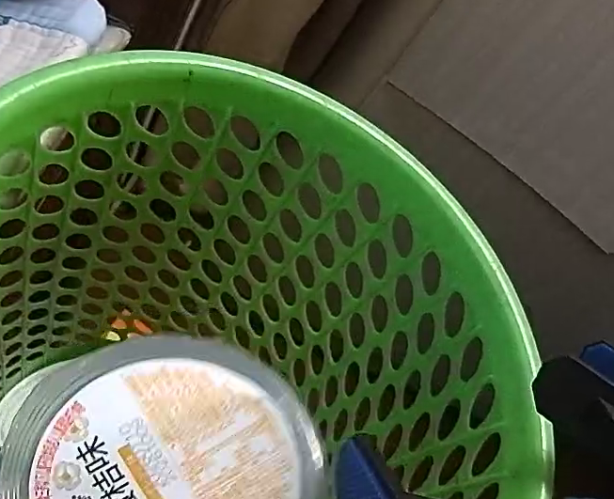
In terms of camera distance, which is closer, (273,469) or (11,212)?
(273,469)

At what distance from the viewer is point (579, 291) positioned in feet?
2.384

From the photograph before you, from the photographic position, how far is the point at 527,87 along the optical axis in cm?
54.6

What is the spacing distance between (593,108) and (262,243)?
418 millimetres

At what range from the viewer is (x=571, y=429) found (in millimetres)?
147

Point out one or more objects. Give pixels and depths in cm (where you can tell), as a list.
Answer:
- green basket (359, 127): 27.2 cm
- clear plastic cup (162, 493)

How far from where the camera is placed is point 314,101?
0.265m

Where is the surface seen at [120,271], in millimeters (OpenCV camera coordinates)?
(-108, 12, 326)

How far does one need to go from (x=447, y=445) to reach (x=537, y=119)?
419 millimetres

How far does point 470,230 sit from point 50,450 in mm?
219

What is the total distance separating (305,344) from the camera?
1.140 feet

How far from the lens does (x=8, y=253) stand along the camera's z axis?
9.33 inches

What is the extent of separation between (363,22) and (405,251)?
534 mm

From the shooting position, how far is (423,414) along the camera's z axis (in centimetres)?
28.4

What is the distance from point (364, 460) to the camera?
0.108m

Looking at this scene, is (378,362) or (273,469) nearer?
(273,469)

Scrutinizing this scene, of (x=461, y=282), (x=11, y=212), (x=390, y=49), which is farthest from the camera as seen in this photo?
(x=390, y=49)

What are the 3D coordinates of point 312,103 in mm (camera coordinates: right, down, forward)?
(4, -67, 265)
